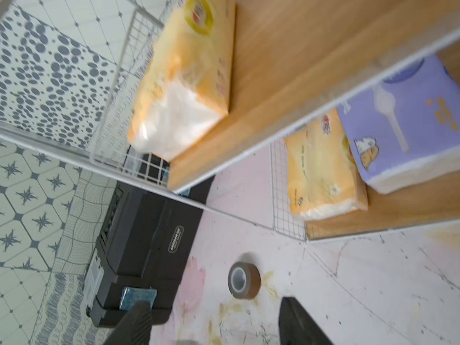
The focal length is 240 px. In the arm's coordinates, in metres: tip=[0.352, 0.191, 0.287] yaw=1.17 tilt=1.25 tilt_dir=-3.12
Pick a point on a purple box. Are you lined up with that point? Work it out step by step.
Purple box: pixel (411, 123)
Where the gripper would land if lowered straight down: (428, 331)
Offset right in the image ≈ 0.071 m, ignoring height (the point only appears left of the landing spot because of the viewpoint)
Offset up in the image ≈ 0.161 m
Image right, in the arm's axes = (cos(yaw), sin(yaw)) = (cos(1.17), sin(1.17)) = (0.390, 0.921)
Image up, in the arm's axes = (-sin(yaw), cos(yaw)) = (-0.921, 0.390)
Move = offset right × image right + offset up × image up = 0.071 × (0.390, 0.921) + 0.161 × (-0.921, 0.390) = (-0.121, 0.128) m
Target = tip + move = (0.352, 0.191) + (-0.121, 0.128) = (0.231, 0.319) m
Length of the move = √((-0.121)² + 0.128²) = 0.176 m
Lined up (within 0.02 m)? 0.176 ≥ 0.02, so no
